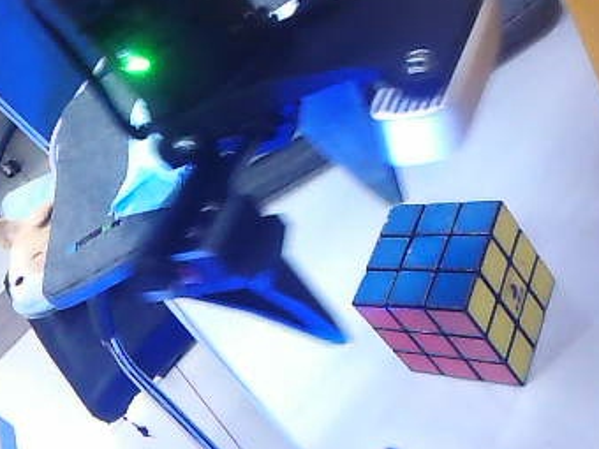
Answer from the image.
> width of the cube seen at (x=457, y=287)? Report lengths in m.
The physical width of the cube seen at (x=457, y=287) comes out to 0.081 metres.
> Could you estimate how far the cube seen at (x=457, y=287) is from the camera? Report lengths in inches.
From the viewpoint of this photo, the cube seen at (x=457, y=287) is 12.9 inches away.
